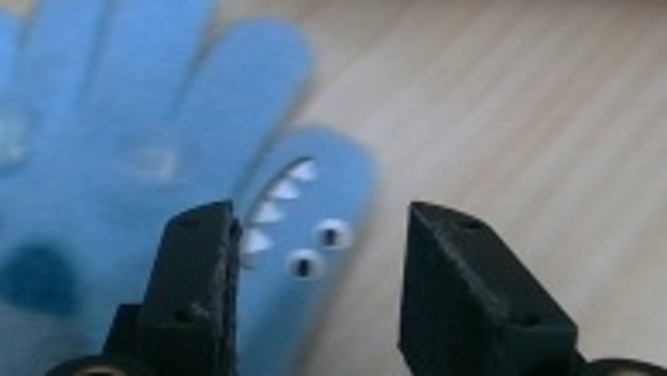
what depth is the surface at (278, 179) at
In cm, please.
Somewhere near 12.9 cm.
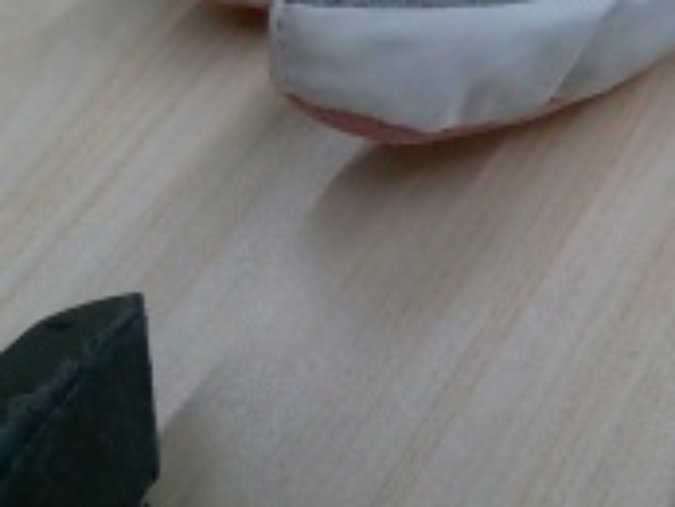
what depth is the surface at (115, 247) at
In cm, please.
Somewhere near 12.0 cm.
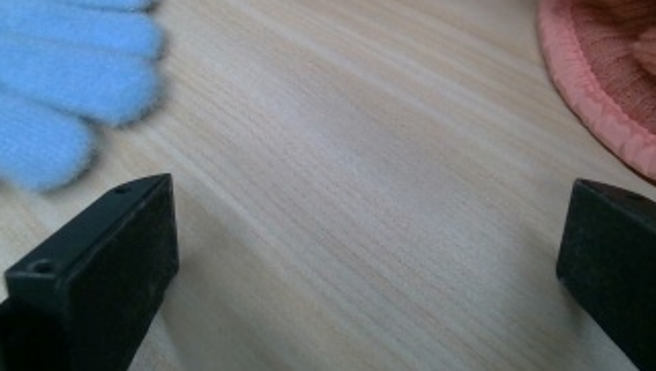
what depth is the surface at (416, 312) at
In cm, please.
Somewhere near 9.7 cm.
